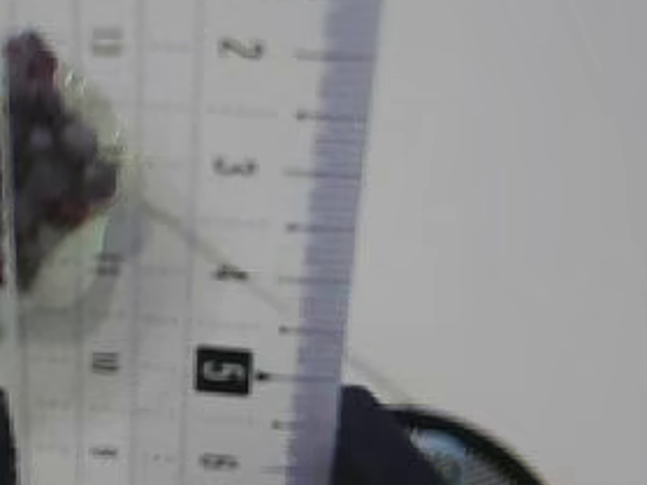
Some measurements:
Which of the surface at (641,161) or the surface at (367,207) is the shorter distance from the camera?
The surface at (367,207) is closest.
Compute the norm of the vector from the surface at (367,207) to the surface at (321,161).
It's about 51.5 cm.
Camera-to-surface at (291,121) range?
Somewhere near 9.5 cm.
Give me the depth of the surface at (237,219).
The camera is 9.8 cm from the surface at (237,219).
What's the camera depth reading for the surface at (144,404)?
Close to 10.7 cm.
Compute the depth of the surface at (321,161) in camera coordinates.
Roughly 9.6 cm from the viewpoint.
Could you estimate how far the surface at (168,117) is from the camera?
I'd say 9.5 cm.
